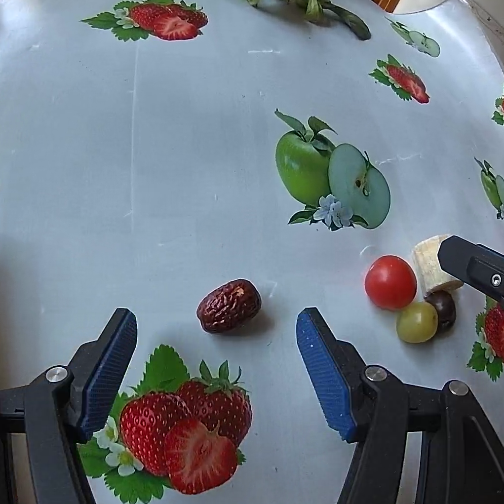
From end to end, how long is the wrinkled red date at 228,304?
Tip to tip, the wrinkled red date at 228,304 measures about 29 millimeters.
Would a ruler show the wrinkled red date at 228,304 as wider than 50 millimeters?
no
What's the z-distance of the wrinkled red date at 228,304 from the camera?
The range from the camera to the wrinkled red date at 228,304 is 128 millimeters.
